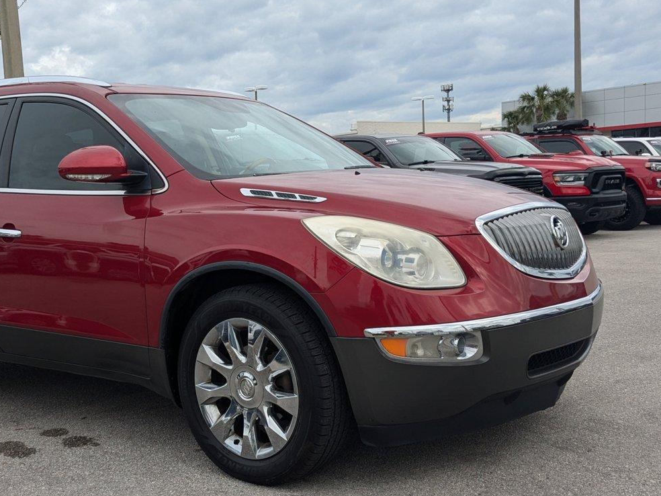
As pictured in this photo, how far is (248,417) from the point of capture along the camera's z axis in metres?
3.55

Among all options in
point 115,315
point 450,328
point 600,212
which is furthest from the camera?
point 600,212

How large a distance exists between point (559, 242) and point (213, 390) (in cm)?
155

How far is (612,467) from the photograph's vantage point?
3736mm

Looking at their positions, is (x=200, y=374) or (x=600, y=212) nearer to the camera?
(x=200, y=374)

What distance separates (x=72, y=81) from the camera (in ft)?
14.5

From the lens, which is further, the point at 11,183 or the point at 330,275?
the point at 11,183

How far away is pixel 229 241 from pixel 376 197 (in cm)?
60

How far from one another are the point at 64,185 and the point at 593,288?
2.40 meters

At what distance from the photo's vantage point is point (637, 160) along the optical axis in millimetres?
16636

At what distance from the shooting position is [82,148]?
3.93 metres

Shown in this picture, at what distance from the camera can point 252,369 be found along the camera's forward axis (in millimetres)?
3487

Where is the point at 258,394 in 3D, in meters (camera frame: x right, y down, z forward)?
(-0.28, 0.57, 3.48)

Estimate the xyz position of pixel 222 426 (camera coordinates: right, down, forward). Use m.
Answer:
(-0.43, 0.72, 3.60)

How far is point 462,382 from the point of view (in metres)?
3.28

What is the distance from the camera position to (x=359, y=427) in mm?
3380

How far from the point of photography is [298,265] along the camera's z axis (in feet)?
11.0

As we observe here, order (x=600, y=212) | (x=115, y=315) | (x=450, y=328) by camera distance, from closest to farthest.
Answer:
(x=450, y=328) → (x=115, y=315) → (x=600, y=212)

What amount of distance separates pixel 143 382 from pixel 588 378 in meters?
2.61

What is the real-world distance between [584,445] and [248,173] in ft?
6.15

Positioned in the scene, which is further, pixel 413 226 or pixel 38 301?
pixel 38 301

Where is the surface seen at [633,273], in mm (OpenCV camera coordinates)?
(3224, 284, 10052)

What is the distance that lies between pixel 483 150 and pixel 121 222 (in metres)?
10.8
